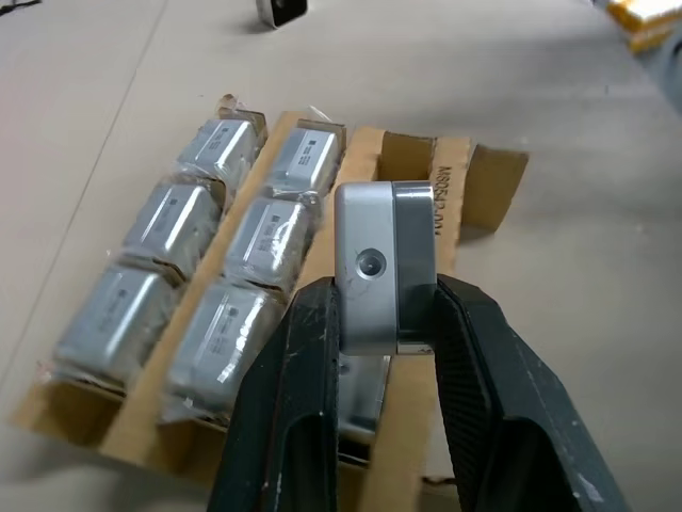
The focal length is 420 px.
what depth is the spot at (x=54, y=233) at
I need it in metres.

0.245 metres

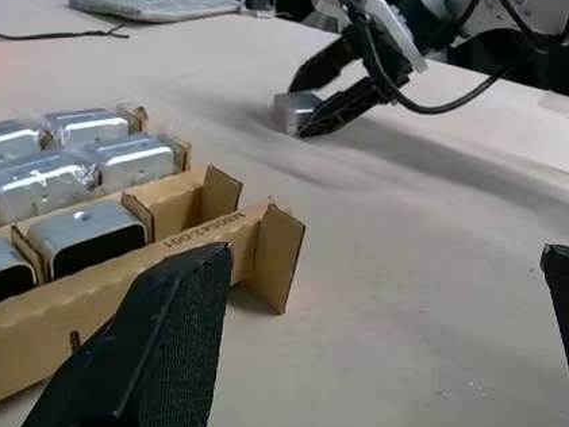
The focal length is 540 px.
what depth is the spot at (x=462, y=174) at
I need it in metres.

0.423 metres

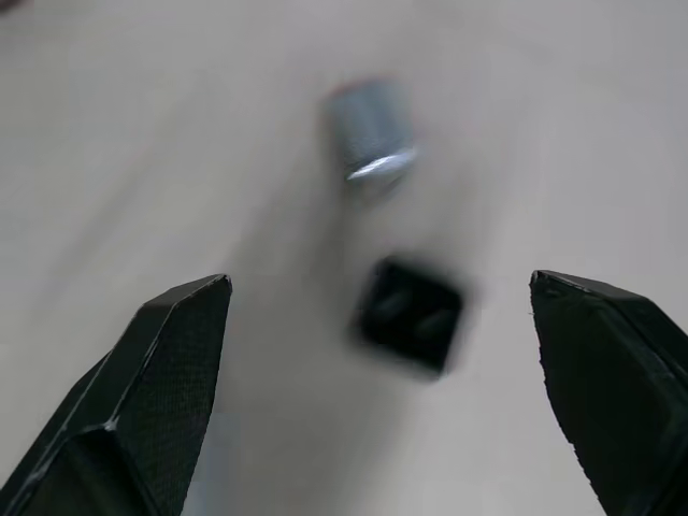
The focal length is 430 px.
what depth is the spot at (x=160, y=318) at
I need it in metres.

0.069 metres

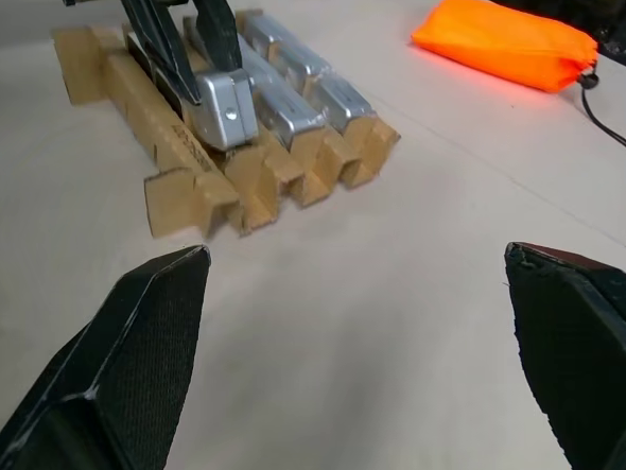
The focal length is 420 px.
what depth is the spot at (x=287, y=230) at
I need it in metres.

0.272 metres

